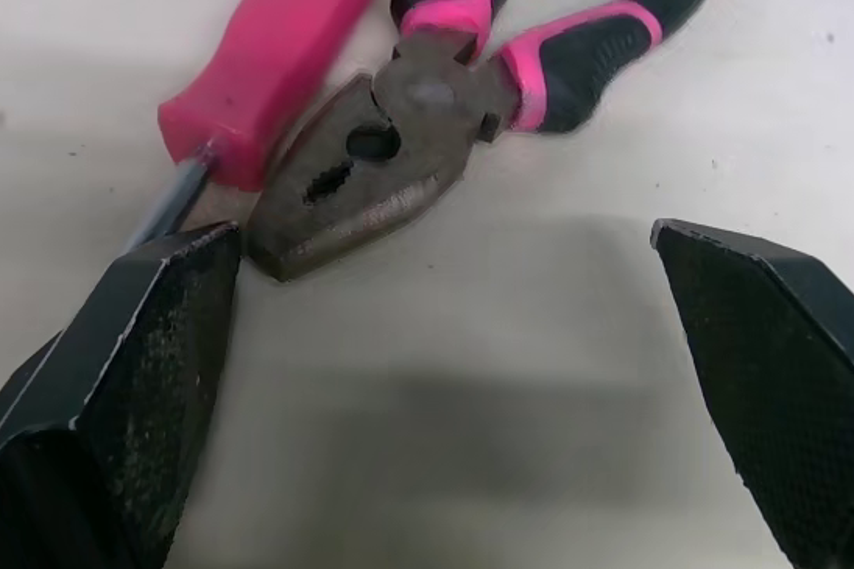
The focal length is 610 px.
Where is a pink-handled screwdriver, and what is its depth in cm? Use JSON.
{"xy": [223, 127], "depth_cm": 9.9}
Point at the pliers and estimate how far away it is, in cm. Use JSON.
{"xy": [376, 158], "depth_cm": 10.2}
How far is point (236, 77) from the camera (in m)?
0.104
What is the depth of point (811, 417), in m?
0.064
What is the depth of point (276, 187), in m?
0.098
